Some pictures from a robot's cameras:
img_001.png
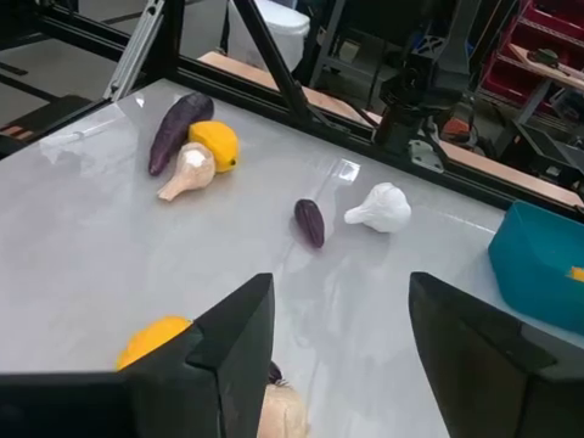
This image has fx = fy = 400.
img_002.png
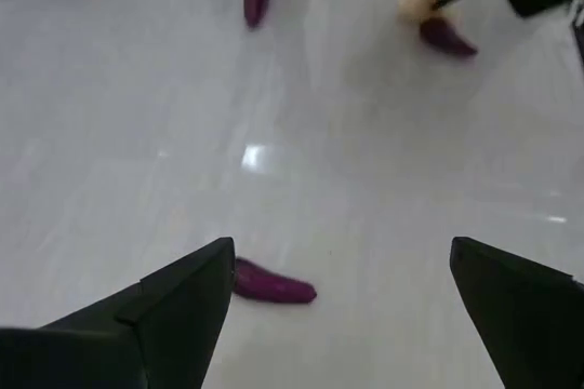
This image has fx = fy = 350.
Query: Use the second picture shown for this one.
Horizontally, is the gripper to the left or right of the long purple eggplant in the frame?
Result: Left
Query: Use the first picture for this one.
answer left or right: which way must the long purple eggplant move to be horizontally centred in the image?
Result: Right
